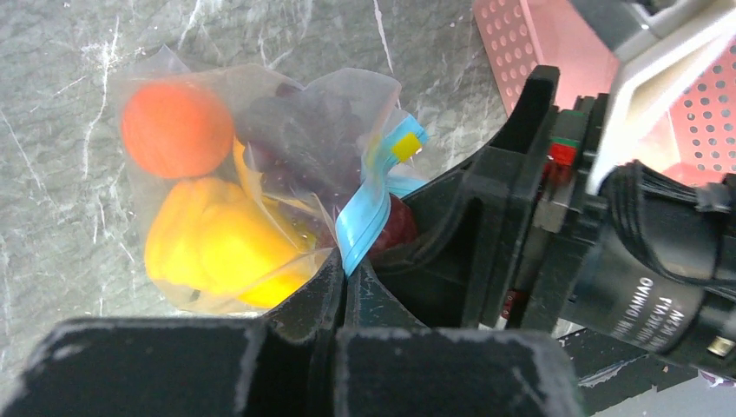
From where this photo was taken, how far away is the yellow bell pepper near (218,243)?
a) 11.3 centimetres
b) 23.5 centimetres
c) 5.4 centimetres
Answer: b
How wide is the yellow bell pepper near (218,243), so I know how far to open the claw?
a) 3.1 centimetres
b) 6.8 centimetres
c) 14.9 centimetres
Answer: b
